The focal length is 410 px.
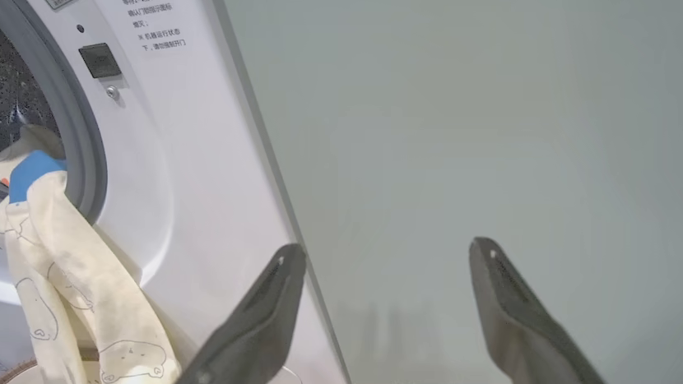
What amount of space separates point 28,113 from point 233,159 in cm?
34.6

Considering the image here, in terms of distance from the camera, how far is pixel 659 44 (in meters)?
0.201

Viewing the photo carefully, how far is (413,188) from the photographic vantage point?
28.7 cm

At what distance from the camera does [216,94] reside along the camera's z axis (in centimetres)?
26.8

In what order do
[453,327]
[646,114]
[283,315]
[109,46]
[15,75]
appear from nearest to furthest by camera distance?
[283,315], [646,114], [109,46], [453,327], [15,75]

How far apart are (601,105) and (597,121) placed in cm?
1.1

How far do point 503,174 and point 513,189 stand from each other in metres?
0.016

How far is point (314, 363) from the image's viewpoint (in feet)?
1.500

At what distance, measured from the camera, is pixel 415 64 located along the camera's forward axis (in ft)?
0.763

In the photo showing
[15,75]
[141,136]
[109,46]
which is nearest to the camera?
[109,46]

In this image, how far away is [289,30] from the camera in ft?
0.769

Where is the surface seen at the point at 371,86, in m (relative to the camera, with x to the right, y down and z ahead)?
(0.019, -0.064, 0.246)

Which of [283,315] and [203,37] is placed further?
[203,37]

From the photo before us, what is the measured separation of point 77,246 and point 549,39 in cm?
41.5

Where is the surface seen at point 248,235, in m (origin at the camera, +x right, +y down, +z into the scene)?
(-0.076, 0.036, 0.343)

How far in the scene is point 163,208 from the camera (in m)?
0.355

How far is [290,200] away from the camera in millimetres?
310

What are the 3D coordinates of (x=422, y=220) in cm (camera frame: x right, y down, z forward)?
(6.2, 2.2, 30.4)

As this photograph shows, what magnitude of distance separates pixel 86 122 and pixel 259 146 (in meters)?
0.144

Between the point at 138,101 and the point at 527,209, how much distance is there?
29.1 centimetres

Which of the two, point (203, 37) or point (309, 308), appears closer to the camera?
point (203, 37)

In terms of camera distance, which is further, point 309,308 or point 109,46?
point 309,308

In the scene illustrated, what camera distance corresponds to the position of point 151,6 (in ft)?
0.789
